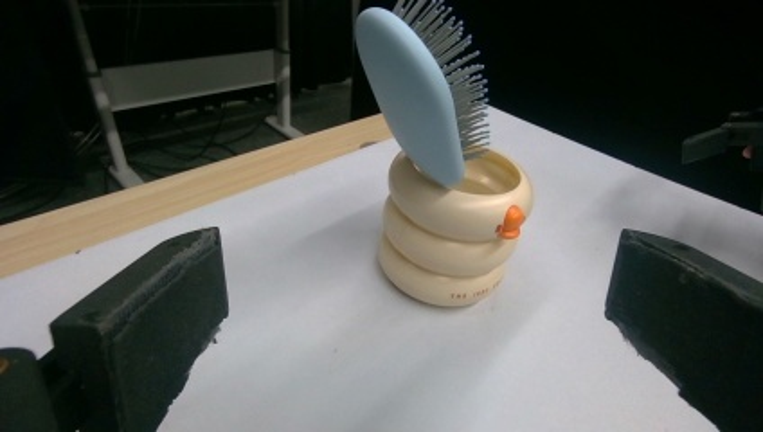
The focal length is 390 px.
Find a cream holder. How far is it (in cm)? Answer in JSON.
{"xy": [452, 227], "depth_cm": 24.7}
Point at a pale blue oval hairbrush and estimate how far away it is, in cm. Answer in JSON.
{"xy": [427, 85], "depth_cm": 17.0}
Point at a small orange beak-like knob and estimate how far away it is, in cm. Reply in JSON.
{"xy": [506, 231], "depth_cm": 24.7}
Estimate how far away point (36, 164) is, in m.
1.166
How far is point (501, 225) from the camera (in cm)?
24.5
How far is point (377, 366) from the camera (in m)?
0.251
